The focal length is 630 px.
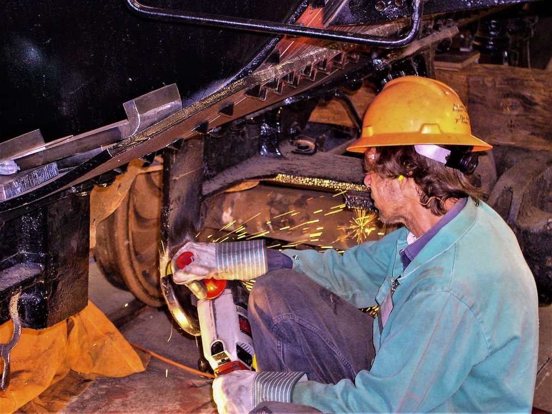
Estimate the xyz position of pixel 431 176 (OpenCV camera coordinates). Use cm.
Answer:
(51, -10, 204)

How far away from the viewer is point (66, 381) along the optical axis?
3157mm

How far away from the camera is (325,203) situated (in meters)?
3.26

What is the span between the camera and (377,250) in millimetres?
2525

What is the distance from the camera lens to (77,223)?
217cm

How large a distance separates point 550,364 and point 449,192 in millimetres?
1675

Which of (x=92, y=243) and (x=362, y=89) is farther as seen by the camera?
(x=362, y=89)

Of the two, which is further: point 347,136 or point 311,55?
point 347,136

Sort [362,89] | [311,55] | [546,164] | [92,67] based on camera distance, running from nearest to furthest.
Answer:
[92,67]
[311,55]
[546,164]
[362,89]

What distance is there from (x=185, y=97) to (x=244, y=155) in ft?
3.60

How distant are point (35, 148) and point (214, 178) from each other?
122 cm

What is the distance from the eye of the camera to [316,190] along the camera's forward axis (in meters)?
3.27

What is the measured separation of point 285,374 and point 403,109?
1.00m

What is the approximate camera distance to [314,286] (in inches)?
99.3

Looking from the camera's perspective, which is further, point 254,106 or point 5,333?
point 5,333

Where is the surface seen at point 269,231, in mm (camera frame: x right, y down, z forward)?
(-35, 129, 3283)

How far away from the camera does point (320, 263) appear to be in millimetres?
2664

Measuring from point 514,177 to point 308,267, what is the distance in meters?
1.13

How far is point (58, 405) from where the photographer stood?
2.97m

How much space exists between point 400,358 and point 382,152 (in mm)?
714

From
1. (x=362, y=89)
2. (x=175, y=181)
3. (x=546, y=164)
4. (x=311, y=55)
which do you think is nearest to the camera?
(x=311, y=55)

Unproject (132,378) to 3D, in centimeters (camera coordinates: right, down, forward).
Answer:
(-74, 89, 323)

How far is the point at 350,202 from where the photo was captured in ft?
9.69
